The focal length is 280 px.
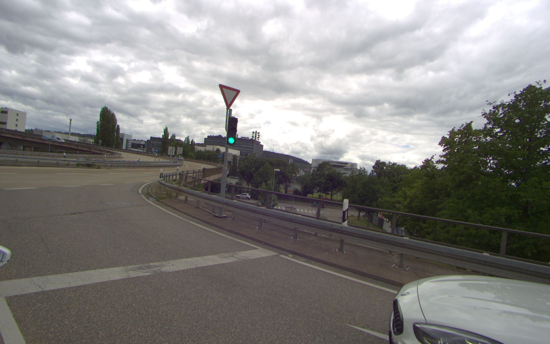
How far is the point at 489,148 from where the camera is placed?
1619 cm

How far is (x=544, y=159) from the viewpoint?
48.0 feet

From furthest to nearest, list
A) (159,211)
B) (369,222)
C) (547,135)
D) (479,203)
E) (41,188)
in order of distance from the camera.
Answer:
1. (369,222)
2. (479,203)
3. (547,135)
4. (41,188)
5. (159,211)

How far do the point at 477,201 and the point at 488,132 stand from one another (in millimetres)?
3746

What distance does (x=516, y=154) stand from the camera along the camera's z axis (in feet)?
43.2

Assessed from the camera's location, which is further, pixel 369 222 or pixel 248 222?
pixel 369 222

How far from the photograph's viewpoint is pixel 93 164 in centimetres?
3060

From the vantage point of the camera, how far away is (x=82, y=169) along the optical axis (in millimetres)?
27362

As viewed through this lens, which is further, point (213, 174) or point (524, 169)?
point (213, 174)

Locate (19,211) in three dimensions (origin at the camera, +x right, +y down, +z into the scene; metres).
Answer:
(-6.42, 0.76, 7.09)

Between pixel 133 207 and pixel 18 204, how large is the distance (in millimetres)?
2956

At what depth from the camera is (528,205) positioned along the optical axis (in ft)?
48.5

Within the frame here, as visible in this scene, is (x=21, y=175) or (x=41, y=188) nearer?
(x=41, y=188)

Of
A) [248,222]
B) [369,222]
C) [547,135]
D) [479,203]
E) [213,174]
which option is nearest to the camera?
[248,222]

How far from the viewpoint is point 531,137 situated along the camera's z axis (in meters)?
14.7

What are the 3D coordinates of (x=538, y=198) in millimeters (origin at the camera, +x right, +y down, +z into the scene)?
(11453, 774, 12318)

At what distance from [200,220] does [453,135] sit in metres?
21.8

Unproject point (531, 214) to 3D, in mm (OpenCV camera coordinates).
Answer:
(14103, 1860, 15608)

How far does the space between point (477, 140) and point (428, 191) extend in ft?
20.3

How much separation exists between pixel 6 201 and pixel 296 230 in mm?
8486

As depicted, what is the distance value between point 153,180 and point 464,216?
74.8 ft

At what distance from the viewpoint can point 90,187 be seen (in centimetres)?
1479

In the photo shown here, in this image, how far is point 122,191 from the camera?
1465 centimetres
